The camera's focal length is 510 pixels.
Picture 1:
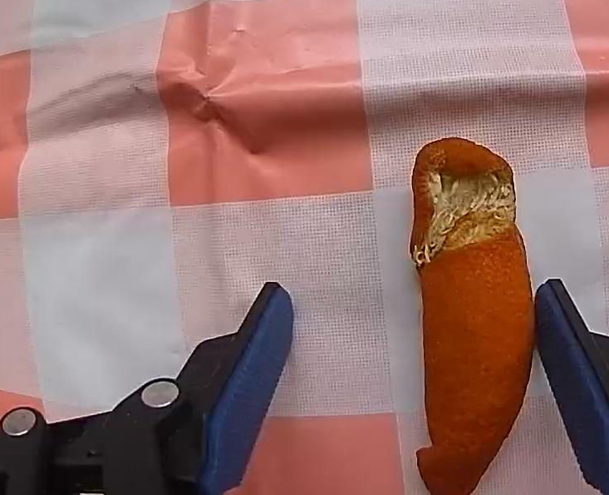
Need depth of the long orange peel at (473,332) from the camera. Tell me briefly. Depth: 0.101 m.
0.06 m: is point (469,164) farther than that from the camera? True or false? true
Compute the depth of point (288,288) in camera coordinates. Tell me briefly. Approximately 0.128 m.
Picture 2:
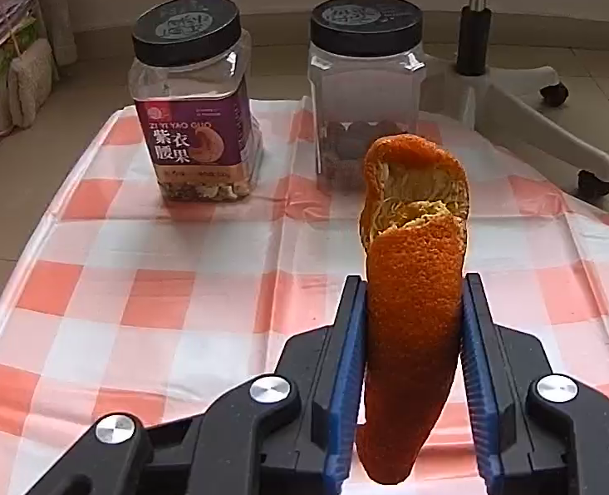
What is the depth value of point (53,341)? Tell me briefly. 0.385 m.
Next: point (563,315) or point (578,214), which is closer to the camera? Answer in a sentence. Point (563,315) is closest.
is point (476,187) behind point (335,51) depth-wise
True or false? true
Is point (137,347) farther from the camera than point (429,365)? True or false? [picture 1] true
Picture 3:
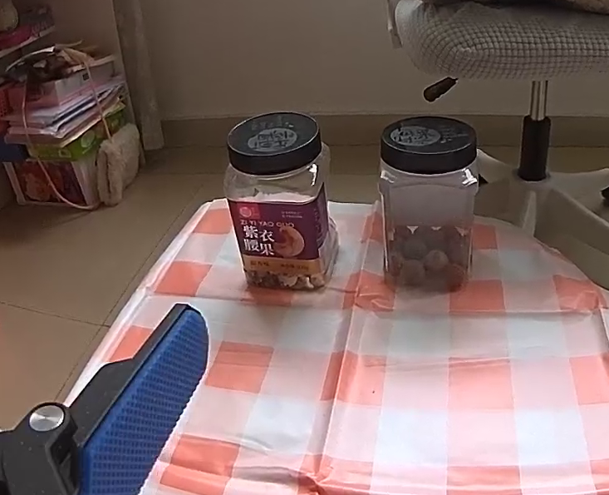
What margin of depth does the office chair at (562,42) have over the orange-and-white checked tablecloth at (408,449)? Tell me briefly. 0.084 m behind.
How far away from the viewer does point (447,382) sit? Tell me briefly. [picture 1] Roughly 0.103 m.
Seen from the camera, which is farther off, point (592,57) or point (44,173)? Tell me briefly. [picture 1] Point (44,173), by depth.
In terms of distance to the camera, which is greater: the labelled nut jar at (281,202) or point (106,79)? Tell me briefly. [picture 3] Looks like point (106,79).
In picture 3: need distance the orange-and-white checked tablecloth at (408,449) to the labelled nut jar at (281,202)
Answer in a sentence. They're about 0.253 m apart.
